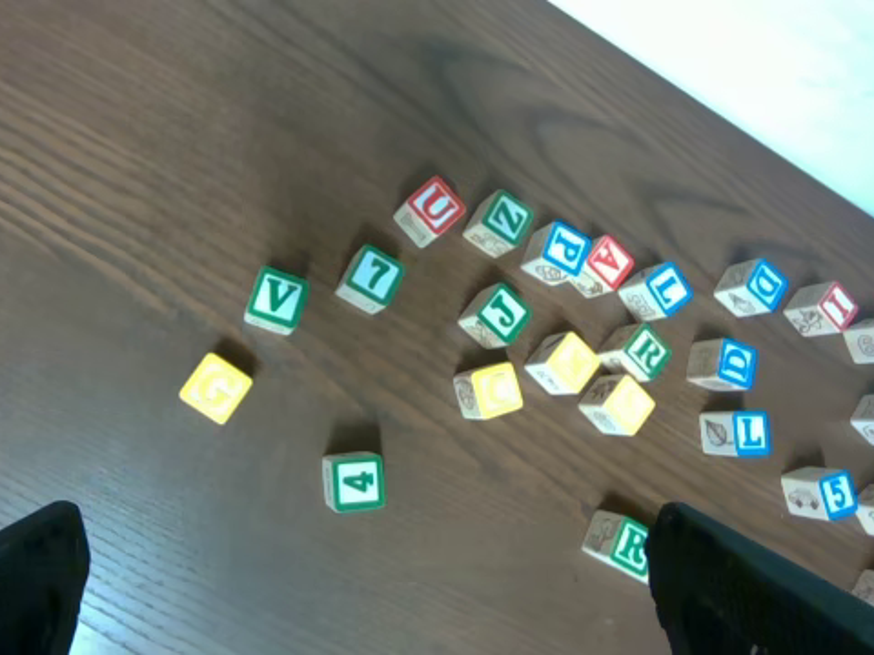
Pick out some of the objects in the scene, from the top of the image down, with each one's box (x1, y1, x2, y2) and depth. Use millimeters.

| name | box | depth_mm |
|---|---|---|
| green letter block | [464, 191, 534, 258] | 389 |
| blue letter block | [543, 222, 592, 277] | 397 |
| green letter block | [335, 246, 404, 315] | 362 |
| blue letter block | [747, 258, 788, 311] | 435 |
| green letter block | [244, 266, 310, 335] | 346 |
| green letter block | [459, 284, 532, 349] | 379 |
| green letter block | [599, 324, 672, 382] | 401 |
| yellow letter block | [524, 331, 601, 395] | 386 |
| blue letter block | [717, 338, 757, 391] | 420 |
| yellow letter block | [180, 353, 253, 424] | 331 |
| yellow letter block | [453, 362, 523, 420] | 369 |
| yellow letter block | [579, 375, 656, 437] | 391 |
| blue letter block | [734, 411, 772, 458] | 415 |
| green letter block | [322, 451, 386, 513] | 343 |
| blue letter block | [819, 471, 858, 520] | 425 |
| green letter block | [583, 509, 648, 584] | 379 |

